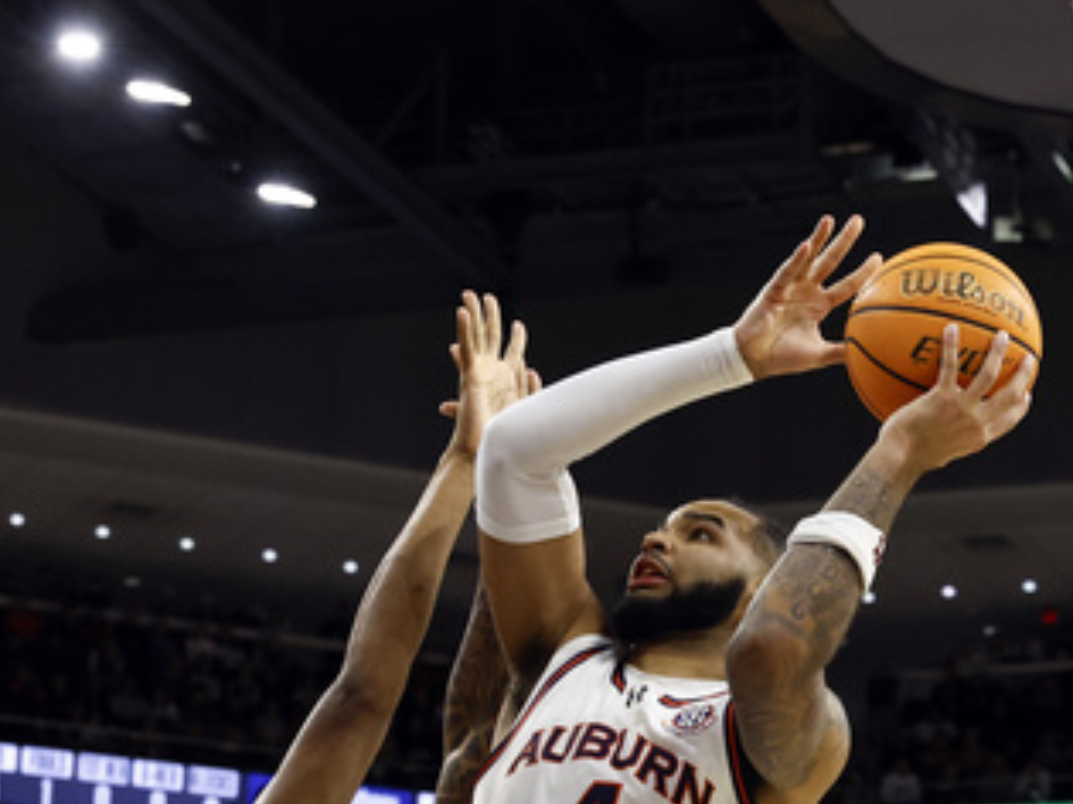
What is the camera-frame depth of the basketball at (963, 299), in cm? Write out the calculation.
Edges: (844, 361), (1035, 304)
Actual span parallel to the image plane ≈ 32.5 cm
Span in the image = √((1035 − 844)² + (361 − 304)²) = 199 px
Focal length ≈ 2520 px
Depth = focal length × actual span ÷ span in the image = 2520 × 32.5 ÷ 199 = 411.6 cm
